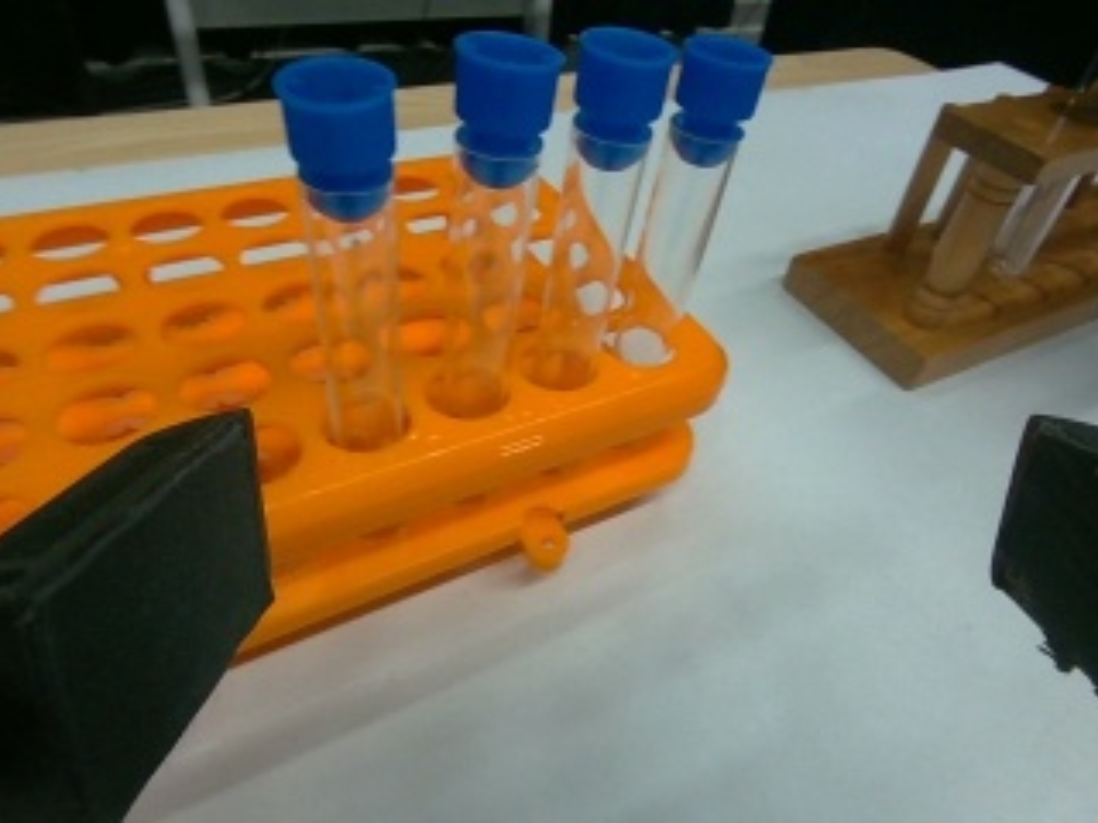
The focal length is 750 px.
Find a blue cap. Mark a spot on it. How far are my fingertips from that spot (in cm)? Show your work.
Where the fingertips would meet: at (623, 462), depth: about 11.4 cm
Blue cap: at (334, 90), depth: about 10.7 cm
Ahead = object depth - fingertip depth = 10.7 - 11.4 = -0.7 cm
Right of the fingertips: about -4.2 cm
Down from the fingertips: about -5.4 cm
Total distance = sqrt(ahead^2 + right^2 + down^2) = sqrt((-0.7)^2 + (-4.2)^2 + (-5.4)^2) = 6.9 cm
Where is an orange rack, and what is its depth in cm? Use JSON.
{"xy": [46, 334], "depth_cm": 16.1}
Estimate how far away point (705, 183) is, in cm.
14.7
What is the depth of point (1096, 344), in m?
0.293
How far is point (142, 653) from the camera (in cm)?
6.5
